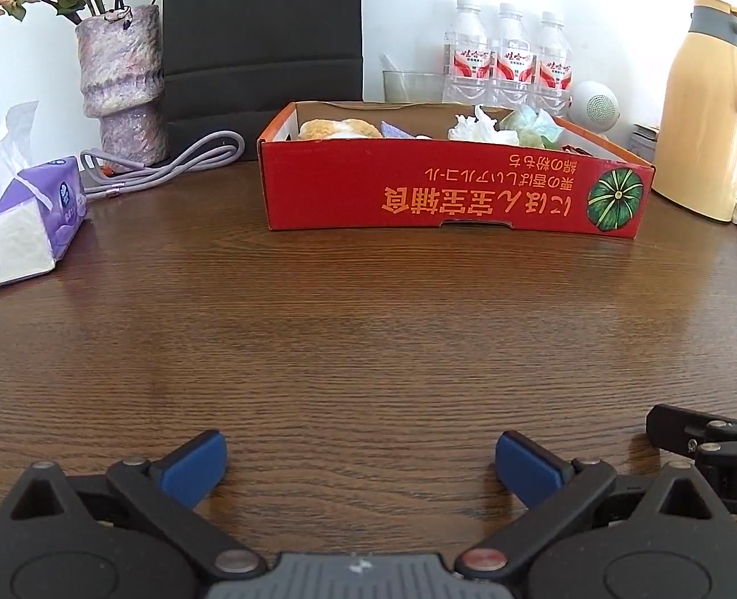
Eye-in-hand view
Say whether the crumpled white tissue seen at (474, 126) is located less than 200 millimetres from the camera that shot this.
no
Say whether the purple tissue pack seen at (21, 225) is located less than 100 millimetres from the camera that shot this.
no
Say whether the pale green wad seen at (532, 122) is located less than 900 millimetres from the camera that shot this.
yes
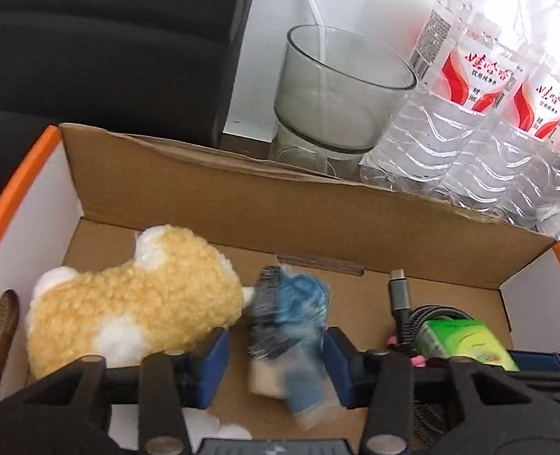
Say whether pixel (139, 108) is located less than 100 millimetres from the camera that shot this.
no
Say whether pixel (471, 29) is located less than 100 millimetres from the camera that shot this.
no
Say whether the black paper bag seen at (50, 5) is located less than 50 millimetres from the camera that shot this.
no
